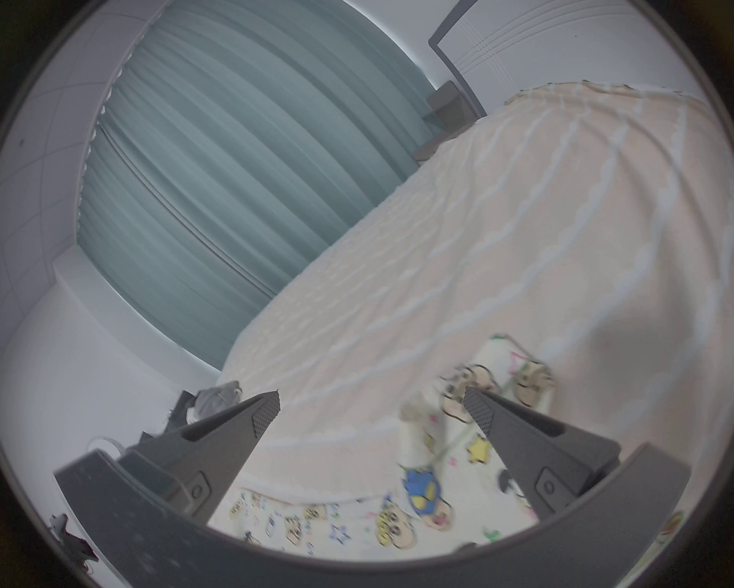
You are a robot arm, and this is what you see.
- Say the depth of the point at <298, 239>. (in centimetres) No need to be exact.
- ~125 cm
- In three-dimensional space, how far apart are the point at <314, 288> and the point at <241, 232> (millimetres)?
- ~924 mm
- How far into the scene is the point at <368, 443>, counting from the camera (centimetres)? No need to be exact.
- ~18 cm
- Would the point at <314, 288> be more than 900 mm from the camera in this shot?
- No
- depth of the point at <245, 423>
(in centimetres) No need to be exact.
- ~6 cm
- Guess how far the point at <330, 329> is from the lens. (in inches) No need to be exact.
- ~16 in
